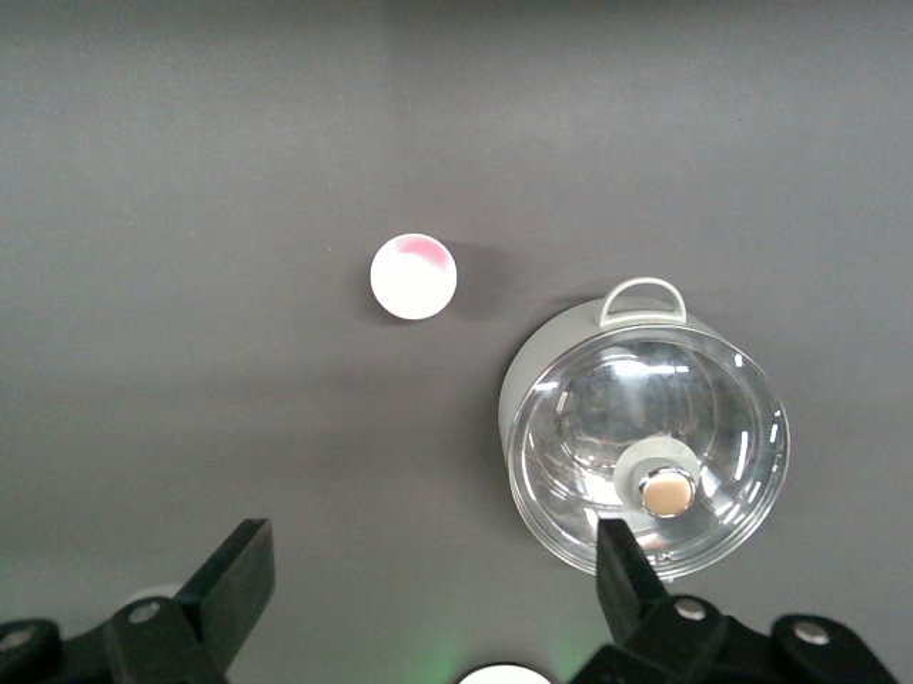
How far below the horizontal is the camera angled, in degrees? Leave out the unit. 77
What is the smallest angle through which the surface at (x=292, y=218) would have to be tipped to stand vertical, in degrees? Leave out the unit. 90
